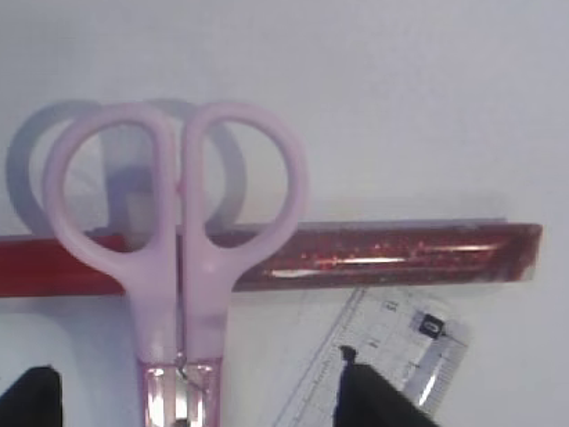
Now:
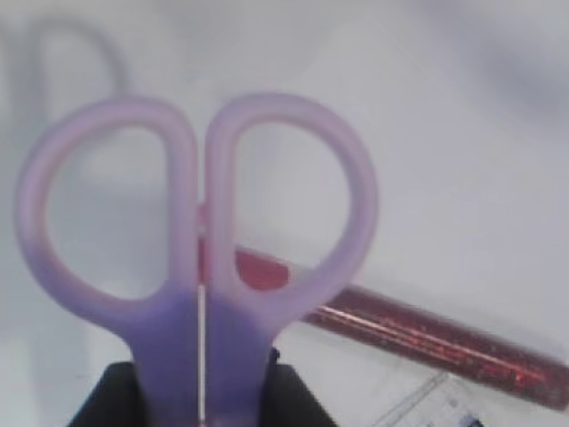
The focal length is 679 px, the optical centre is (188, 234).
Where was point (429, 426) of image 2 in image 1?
[374, 344]
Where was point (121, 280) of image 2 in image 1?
out of view
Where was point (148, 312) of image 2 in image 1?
moved
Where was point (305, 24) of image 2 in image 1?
out of view
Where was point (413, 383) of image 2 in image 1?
[335, 300]
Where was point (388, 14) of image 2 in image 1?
out of view
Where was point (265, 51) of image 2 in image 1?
out of view
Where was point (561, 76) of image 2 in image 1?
out of view
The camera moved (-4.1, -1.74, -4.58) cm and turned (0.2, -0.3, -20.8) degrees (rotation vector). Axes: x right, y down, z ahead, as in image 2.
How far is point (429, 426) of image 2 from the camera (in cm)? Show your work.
In image 1: (374, 344)
Lens distortion: small
Without the rotation = (374, 344) rotated by (-0.2, 0.3, 20.8) degrees = (326, 406)
Shift in x = 326 - 429 = -103 px
Pixels from centre = 326 - 188 = 138 px
Depth = (focal length * move right - pixels from centre * move ahead) / shift = (679 * (-4.1) - 138 * (-4.58)) / (-103) = (-2783.9 - (-632.04)) / (-103) = -2151.86 / (-103) = 20.9 cm
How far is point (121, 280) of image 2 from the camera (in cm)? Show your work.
In image 1: out of view, so can't triangulate
Depth: about 19.9 cm
